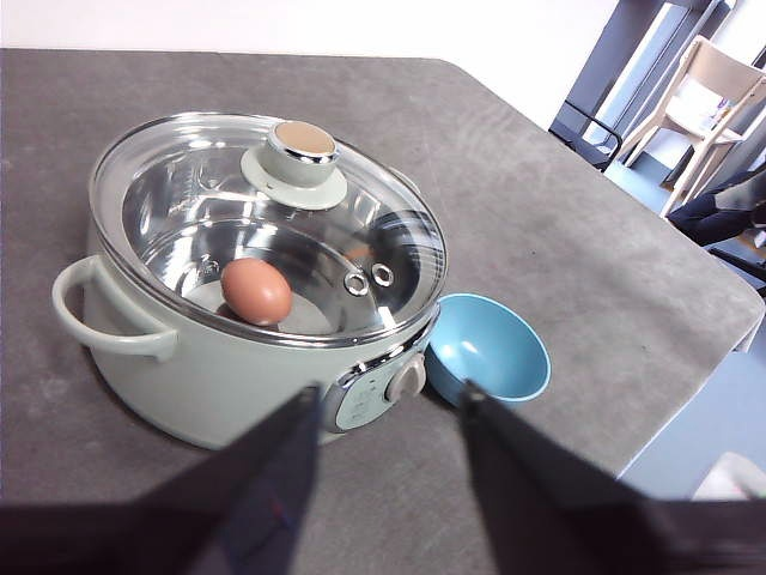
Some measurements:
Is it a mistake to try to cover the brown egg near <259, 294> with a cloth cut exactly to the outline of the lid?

no

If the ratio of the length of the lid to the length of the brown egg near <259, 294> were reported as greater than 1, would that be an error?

no

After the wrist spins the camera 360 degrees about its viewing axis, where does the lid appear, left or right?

left

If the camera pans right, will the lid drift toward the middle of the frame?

no

